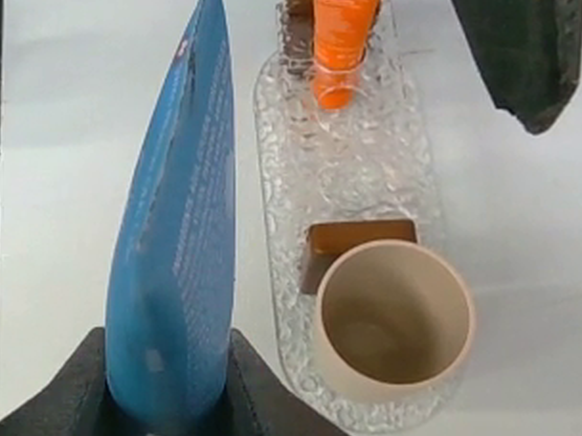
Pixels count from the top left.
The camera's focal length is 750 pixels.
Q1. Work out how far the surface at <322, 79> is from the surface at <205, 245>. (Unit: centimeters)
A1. 41.8 cm.

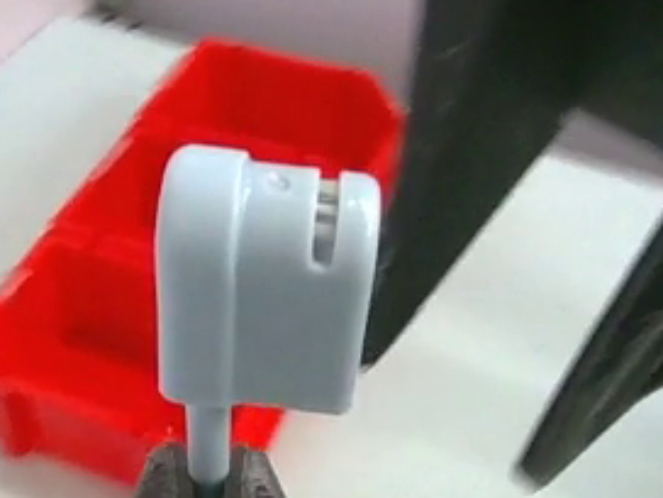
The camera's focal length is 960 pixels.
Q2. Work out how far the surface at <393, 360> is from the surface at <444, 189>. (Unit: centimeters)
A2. 45.7 cm.

